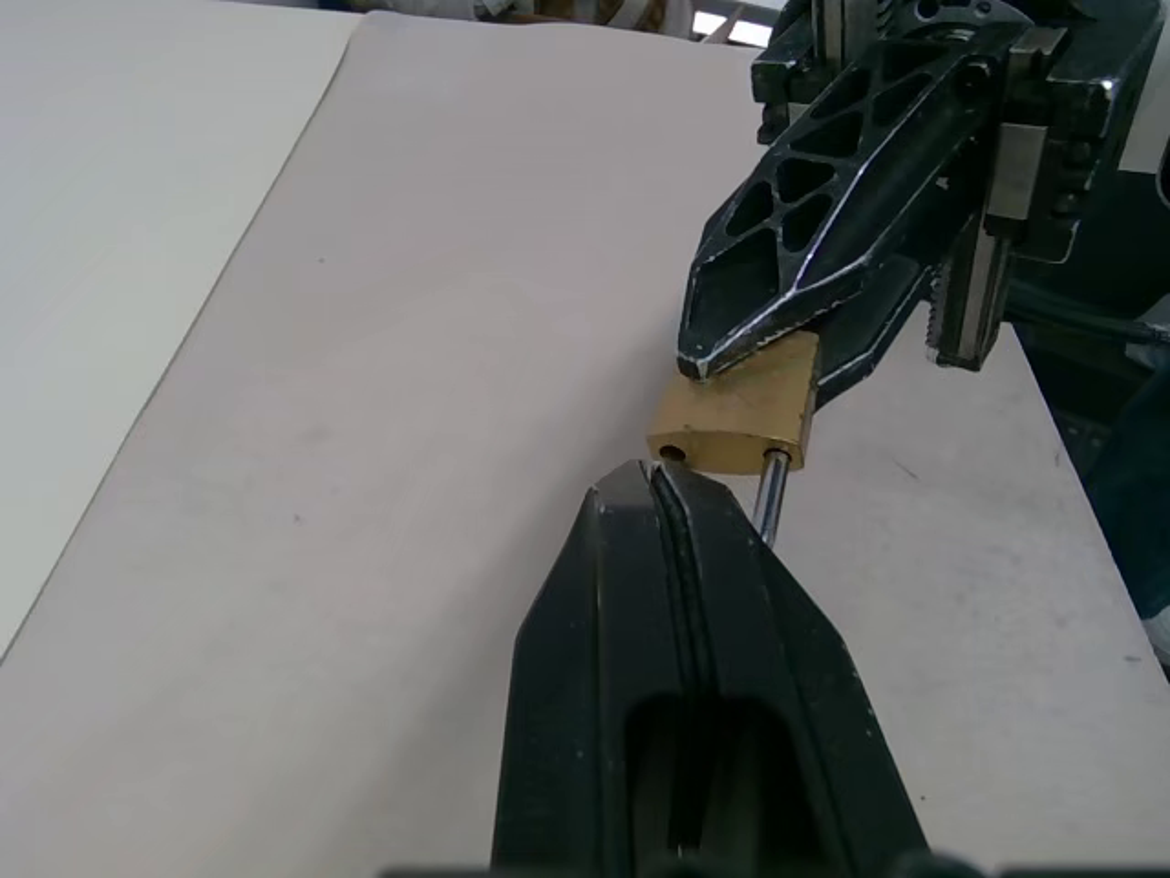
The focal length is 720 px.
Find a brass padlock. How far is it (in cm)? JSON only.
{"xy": [743, 419], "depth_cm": 10.7}
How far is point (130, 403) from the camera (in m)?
0.29
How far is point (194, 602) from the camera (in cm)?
23.3
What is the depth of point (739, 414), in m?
0.11
